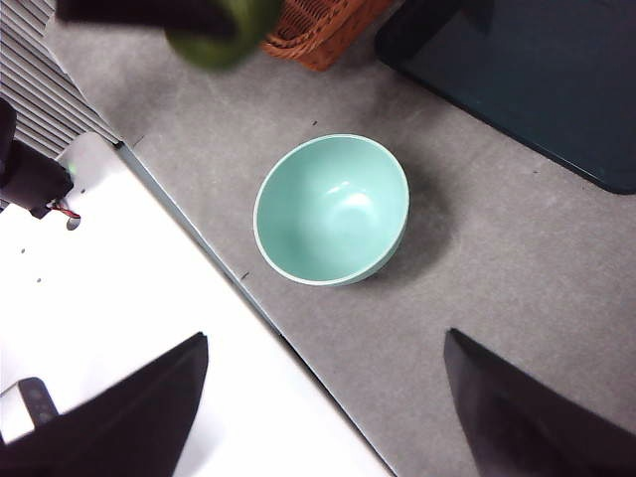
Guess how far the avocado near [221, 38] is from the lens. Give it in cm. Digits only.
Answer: 20.6
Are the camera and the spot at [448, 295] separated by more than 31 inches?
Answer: no
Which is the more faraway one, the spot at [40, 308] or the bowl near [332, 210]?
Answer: spot at [40, 308]
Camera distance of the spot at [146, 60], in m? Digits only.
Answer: 0.547
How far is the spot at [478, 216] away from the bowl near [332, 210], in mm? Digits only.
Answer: 117
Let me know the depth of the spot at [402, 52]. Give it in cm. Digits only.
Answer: 41.5
